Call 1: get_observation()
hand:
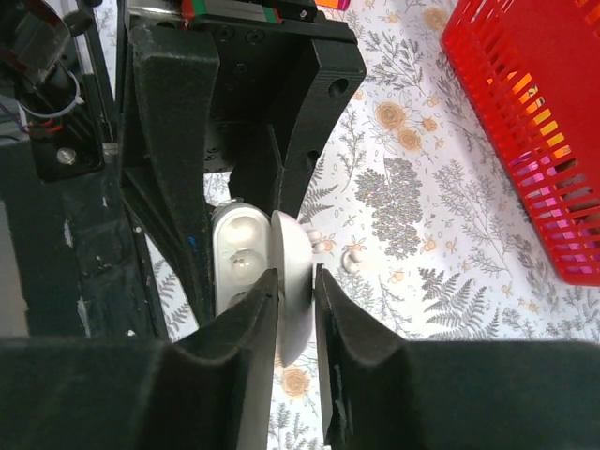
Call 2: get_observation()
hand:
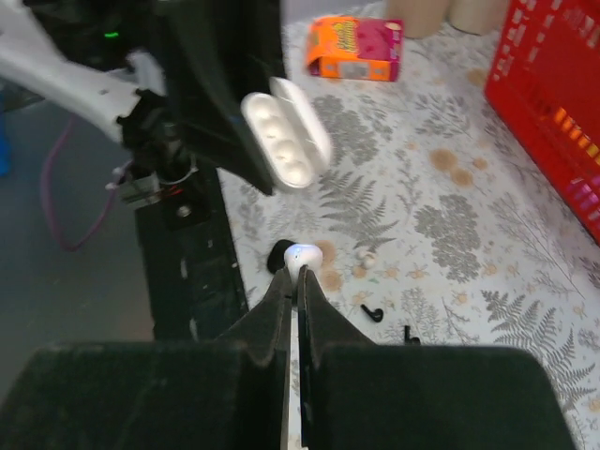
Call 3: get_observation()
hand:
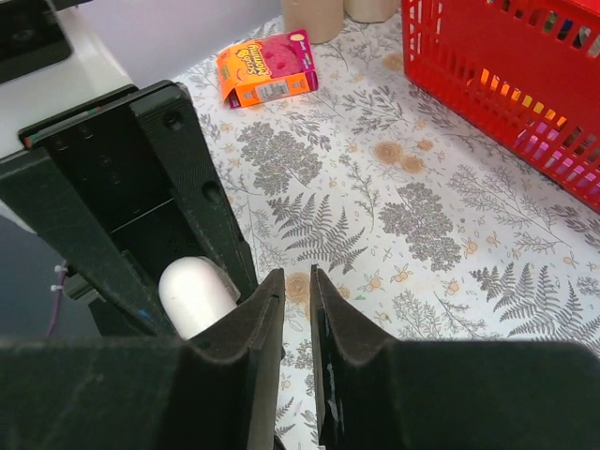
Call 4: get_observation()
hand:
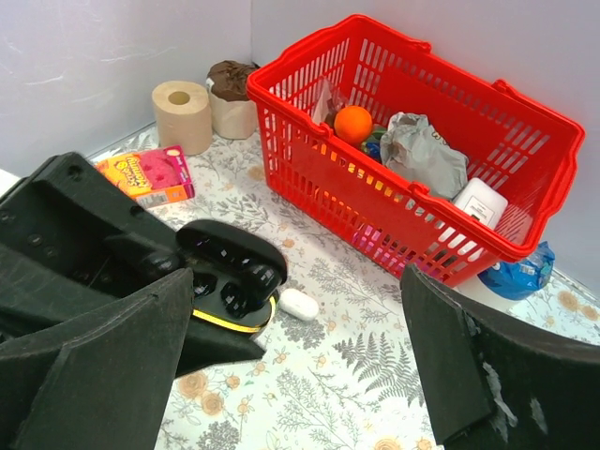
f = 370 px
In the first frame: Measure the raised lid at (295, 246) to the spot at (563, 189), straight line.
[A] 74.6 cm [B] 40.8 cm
B
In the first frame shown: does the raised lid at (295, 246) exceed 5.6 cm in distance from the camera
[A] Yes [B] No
A
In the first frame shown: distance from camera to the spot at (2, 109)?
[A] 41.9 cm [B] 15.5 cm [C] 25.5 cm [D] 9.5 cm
A
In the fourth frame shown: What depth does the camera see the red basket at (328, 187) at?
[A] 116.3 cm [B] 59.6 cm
B
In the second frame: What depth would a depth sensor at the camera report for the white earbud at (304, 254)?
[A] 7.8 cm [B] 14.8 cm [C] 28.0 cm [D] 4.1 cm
B
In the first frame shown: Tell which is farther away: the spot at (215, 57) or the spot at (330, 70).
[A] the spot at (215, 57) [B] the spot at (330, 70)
B
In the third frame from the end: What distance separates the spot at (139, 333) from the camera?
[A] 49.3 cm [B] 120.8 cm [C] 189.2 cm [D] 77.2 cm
A
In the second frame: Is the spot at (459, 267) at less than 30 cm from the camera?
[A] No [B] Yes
A
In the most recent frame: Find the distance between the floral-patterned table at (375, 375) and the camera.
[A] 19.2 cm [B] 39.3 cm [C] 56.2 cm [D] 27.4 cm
C
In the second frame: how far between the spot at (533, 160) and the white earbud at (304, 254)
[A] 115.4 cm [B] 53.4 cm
B
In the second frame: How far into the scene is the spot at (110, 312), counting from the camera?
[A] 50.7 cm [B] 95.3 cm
A
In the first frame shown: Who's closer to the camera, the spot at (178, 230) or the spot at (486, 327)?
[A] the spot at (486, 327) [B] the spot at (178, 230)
B
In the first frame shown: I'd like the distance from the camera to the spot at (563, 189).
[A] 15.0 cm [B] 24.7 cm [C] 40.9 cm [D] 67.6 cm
C
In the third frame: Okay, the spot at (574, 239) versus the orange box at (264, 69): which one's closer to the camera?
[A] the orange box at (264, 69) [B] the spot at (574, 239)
B
